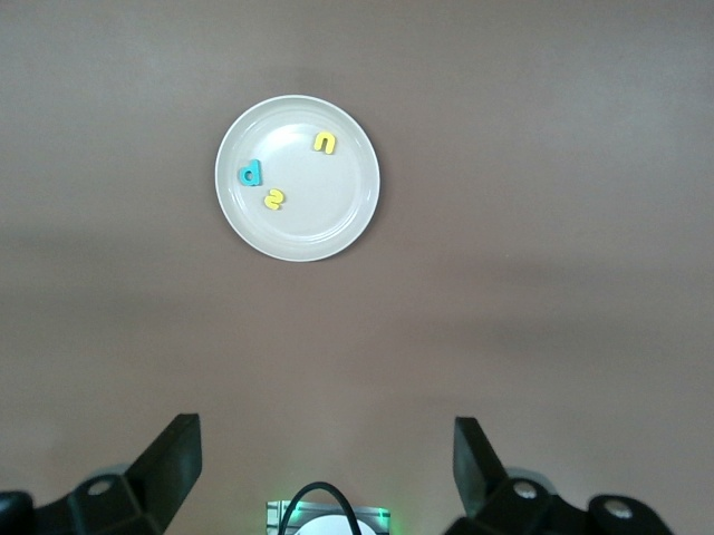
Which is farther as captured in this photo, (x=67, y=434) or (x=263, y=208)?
(x=67, y=434)

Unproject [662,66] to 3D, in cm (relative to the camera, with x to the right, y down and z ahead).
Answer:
(35.6, -23.9, 50.3)

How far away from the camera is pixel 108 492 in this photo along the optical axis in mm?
104

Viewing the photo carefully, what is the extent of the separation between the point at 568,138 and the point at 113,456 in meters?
0.790

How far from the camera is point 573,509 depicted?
105 millimetres

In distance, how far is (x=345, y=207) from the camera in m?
0.548

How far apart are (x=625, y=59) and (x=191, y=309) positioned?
2.066 ft

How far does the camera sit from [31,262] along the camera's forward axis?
22.84 inches

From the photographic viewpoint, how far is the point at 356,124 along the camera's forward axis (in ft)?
1.648

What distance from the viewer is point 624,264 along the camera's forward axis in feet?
1.861

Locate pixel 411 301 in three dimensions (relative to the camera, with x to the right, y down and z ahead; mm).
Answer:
(69, 43, 586)

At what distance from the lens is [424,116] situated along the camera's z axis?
52.3 centimetres

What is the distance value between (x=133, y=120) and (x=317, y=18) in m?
0.257

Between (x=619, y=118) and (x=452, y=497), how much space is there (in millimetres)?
586

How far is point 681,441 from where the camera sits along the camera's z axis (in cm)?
63.5

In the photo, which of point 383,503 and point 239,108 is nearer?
point 239,108

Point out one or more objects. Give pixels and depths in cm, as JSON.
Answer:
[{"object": "beige plate", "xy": [325, 217], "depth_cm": 55.3}]

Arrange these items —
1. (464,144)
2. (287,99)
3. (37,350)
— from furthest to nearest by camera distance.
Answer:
(37,350) → (464,144) → (287,99)
